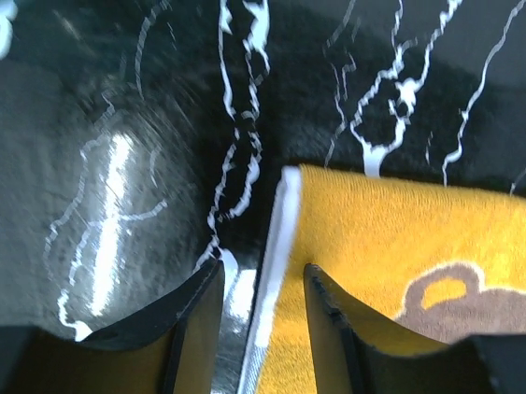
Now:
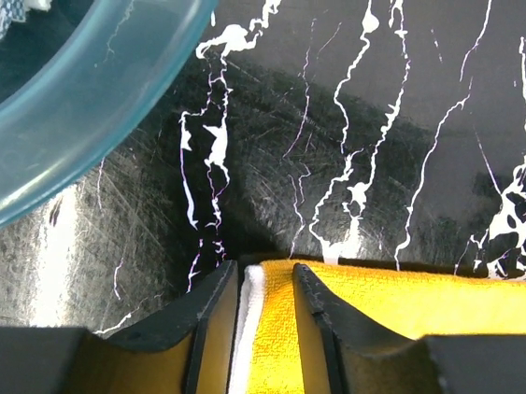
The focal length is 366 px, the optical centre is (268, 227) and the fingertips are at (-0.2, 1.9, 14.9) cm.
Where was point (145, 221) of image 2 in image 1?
[182, 106]
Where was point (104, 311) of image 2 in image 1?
[140, 197]
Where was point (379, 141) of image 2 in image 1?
[437, 32]
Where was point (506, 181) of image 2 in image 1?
out of view
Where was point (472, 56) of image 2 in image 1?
out of view
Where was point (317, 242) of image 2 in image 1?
[358, 144]
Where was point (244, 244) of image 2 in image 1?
[280, 139]
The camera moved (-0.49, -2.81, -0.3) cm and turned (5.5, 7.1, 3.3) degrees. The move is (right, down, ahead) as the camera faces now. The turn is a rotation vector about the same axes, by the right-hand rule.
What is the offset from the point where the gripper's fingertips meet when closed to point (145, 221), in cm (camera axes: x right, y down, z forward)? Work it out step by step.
Match in image 1: (182, 106)
Lens distortion: small
Without the rotation = (182, 106) rotated by (-5.5, -7.1, -3.3) degrees = (129, 147)
Shift in y = 147 - 221 = -74 px
Pixels from centre = 147 - 227 = -80 px
Depth = (focal length * move down - pixels from centre * move ahead) / shift = (366 * (-2.81) - (-80) * (-0.3)) / (-74) = (-1028.46 - 24) / (-74) = -1052.46 / (-74) = 14.2 cm
Right of the camera = (x - centre x) * depth / focal length = (145 - 268) * 14.2 / 366 = -4.8 cm
Down from the camera = (y - centre y) * depth / focal length = (221 - 227) * 14.2 / 366 = -0.2 cm
Offset = (right, down, depth) - fingertips = (-4.8, -0.2, 14.2) - (-0.2, 1.9, 14.9) = (-4.6, -2.1, -0.7) cm
Would the fingertips close on that exact spot? no
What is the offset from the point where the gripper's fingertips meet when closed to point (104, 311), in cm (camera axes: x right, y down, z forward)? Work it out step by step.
Match in image 1: (140, 197)
Lens distortion: small
Without the rotation = (140, 197) rotated by (-5.5, -7.1, -3.3) degrees = (86, 241)
Shift in y = 241 - 311 = -70 px
Pixels from centre = 241 - 227 = 14 px
Depth = (focal length * move down - pixels from centre * move ahead) / shift = (366 * (-2.81) - 14 * (-0.3)) / (-70) = (-1028.46 - (-4.2)) / (-70) = -1024.26 / (-70) = 14.6 cm
Right of the camera = (x - centre x) * depth / focal length = (104 - 268) * 14.6 / 366 = -6.5 cm
Down from the camera = (y - centre y) * depth / focal length = (311 - 227) * 14.6 / 366 = 3.4 cm
Offset = (right, down, depth) - fingertips = (-6.5, 3.4, 14.6) - (-0.2, 1.9, 14.9) = (-6.3, 1.5, -0.3) cm
Would the fingertips close on that exact spot? no
